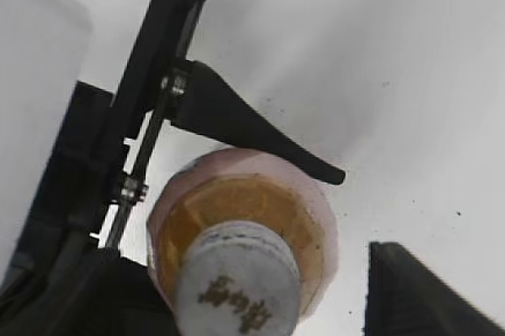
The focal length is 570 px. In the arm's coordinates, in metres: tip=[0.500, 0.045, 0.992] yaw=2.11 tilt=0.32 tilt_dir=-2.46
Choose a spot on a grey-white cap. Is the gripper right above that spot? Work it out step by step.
Grey-white cap: at (238, 285)
Spot straight below the gripper: (248, 274)
Error right in the picture ≈ -0.002 m
Error up in the picture ≈ -0.002 m
Picture right, in the arm's axes = (cos(yaw), sin(yaw)) = (cos(2.11), sin(2.11)) = (-0.513, 0.858)
Picture up, in the arm's axes = (-sin(yaw), cos(yaw)) = (-0.858, -0.513)
Move = error right × picture right + error up × picture up = -0.002 × (-0.513, 0.858) + (-0.002) × (-0.858, -0.513) = (0.003, -0.001) m
Goal = tip + move = (0.500, 0.045) + (0.003, -0.001) = (0.503, 0.044) m
Length of the move = √(0.003² + (-0.001)²) = 0.003 m
Lined up (within 0.02 m)? 0.003 < 0.02, so yes
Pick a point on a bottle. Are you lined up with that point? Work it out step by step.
Bottle: at (243, 225)
Spot straight below the gripper: (248, 274)
Error right in the picture ≈ -0.002 m
Error up in the picture ≈ 0.009 m
Picture right, in the arm's axes = (cos(yaw), sin(yaw)) = (cos(2.11), sin(2.11)) = (-0.513, 0.858)
Picture up, in the arm's axes = (-sin(yaw), cos(yaw)) = (-0.858, -0.513)
Move = error right × picture right + error up × picture up = -0.002 × (-0.513, 0.858) + 0.009 × (-0.858, -0.513) = (-0.007, -0.006) m
Goal = tip + move = (0.500, 0.045) + (-0.007, -0.006) = (0.493, 0.039) m
Length of the move = √((-0.007)² + (-0.006)²) = 0.009 m
Lined up (within 0.02 m)? 0.009 < 0.02, so yes
